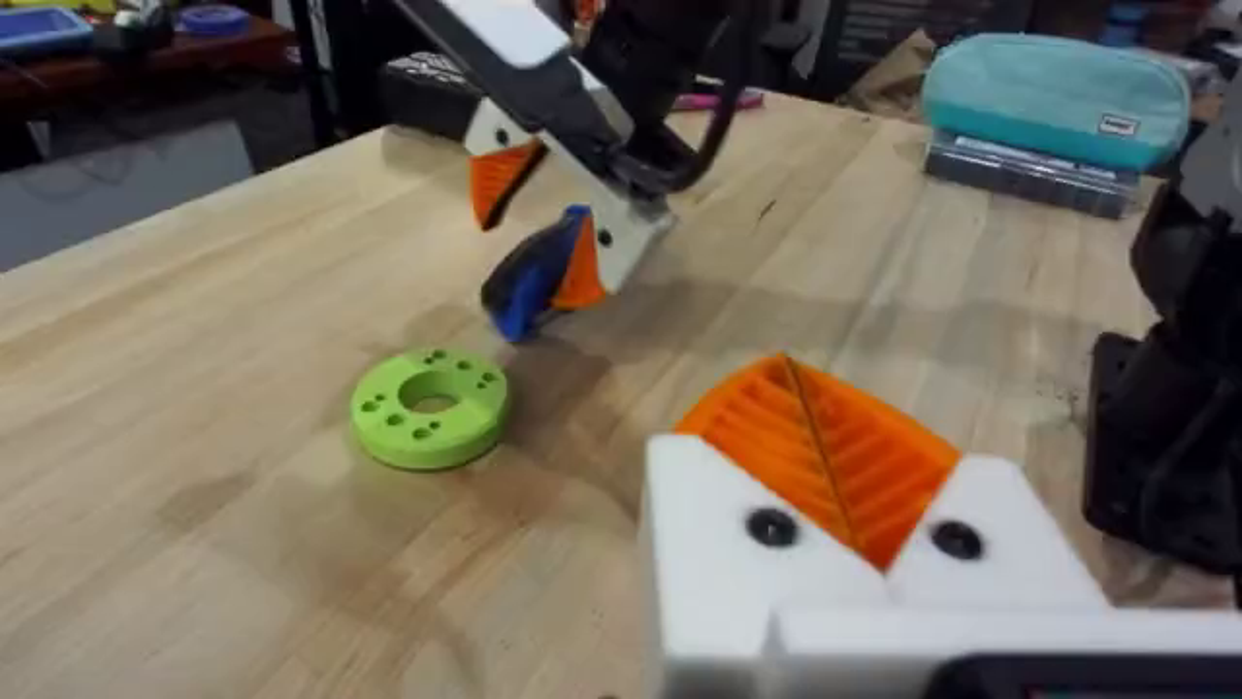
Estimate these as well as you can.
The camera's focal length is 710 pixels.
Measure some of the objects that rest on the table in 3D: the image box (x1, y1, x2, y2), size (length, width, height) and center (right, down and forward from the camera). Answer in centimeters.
green round disc: [351, 350, 508, 470]; [8.5, 8.0, 2.1]; [-10.8, 3.7, 40.3] cm

